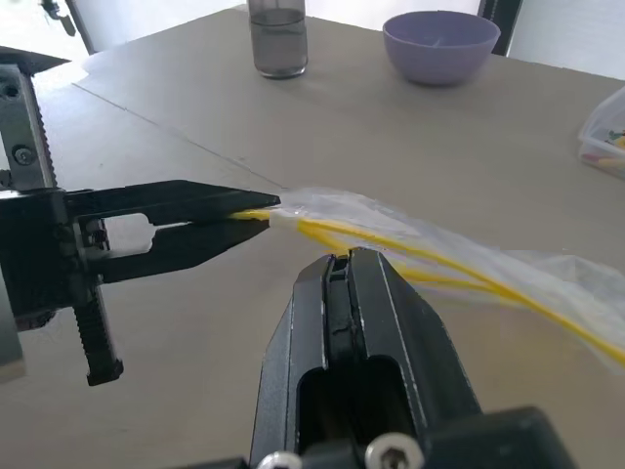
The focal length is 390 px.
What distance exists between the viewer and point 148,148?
15.82 inches

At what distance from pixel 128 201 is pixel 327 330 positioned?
0.334 feet

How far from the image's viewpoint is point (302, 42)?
528mm

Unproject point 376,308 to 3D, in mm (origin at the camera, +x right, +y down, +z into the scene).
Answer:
(12, 13, 69)

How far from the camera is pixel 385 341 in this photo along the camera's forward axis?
0.063m

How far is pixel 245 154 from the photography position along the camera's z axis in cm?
38.9

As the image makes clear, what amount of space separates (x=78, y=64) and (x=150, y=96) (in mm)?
194

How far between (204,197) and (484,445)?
0.125 metres

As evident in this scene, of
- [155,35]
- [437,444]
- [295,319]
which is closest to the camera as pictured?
[437,444]

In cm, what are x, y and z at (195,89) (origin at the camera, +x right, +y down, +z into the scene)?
(-15.0, -19.0, 50.8)

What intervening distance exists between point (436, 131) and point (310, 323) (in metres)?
0.390

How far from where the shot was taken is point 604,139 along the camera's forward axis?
373 millimetres

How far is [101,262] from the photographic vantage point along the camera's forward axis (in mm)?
136

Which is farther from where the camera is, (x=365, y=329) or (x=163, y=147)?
(x=163, y=147)

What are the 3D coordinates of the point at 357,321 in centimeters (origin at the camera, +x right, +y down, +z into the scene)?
(0.9, 1.6, 6.8)

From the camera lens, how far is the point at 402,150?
1.266 feet

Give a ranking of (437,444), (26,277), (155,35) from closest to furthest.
(437,444) < (26,277) < (155,35)

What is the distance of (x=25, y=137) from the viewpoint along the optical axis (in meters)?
0.118

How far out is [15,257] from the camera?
114mm

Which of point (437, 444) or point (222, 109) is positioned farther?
point (222, 109)

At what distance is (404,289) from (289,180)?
28.7 centimetres
